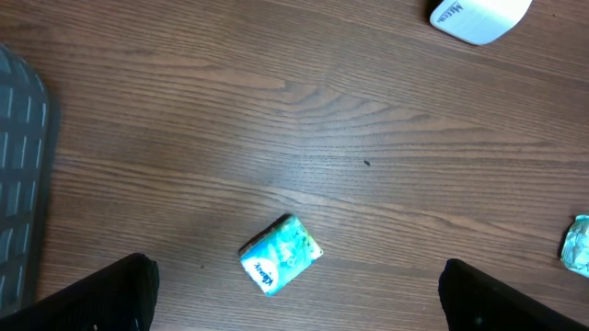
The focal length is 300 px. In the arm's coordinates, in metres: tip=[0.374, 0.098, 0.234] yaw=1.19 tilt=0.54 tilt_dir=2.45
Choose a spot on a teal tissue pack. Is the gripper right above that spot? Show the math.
Teal tissue pack: at (282, 251)
Going straight down, the gripper lands at: (255, 207)
Offset right in the image ≈ 0.028 m
Offset up in the image ≈ -0.043 m
Image right, in the arm's axes = (cos(yaw), sin(yaw)) = (cos(1.19), sin(1.19)) = (0.372, 0.928)
Image up, in the arm's axes = (-sin(yaw), cos(yaw)) = (-0.928, 0.372)
Move = offset right × image right + offset up × image up = 0.028 × (0.372, 0.928) + (-0.043) × (-0.928, 0.372) = (0.050, 0.010) m
New position = tip + move = (0.374, 0.098) + (0.050, 0.010) = (0.424, 0.108) m
Length of the move = √(0.050² + 0.010²) = 0.051 m
Lined up (within 0.02 m)? 0.051 ≥ 0.02, so no
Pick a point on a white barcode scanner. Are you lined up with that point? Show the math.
White barcode scanner: at (475, 19)
Going straight down, the gripper lands at: (255, 207)
Offset right in the image ≈ 0.247 m
Offset up in the image ≈ 0.220 m
Image right, in the arm's axes = (cos(yaw), sin(yaw)) = (cos(1.19), sin(1.19)) = (0.372, 0.928)
Image up, in the arm's axes = (-sin(yaw), cos(yaw)) = (-0.928, 0.372)
Move = offset right × image right + offset up × image up = 0.247 × (0.372, 0.928) + 0.220 × (-0.928, 0.372) = (-0.112, 0.311) m
New position = tip + move = (0.374, 0.098) + (-0.112, 0.311) = (0.262, 0.409) m
Length of the move = √((-0.112)² + 0.311²) = 0.331 m
Lined up (within 0.02 m)? 0.331 ≥ 0.02, so no
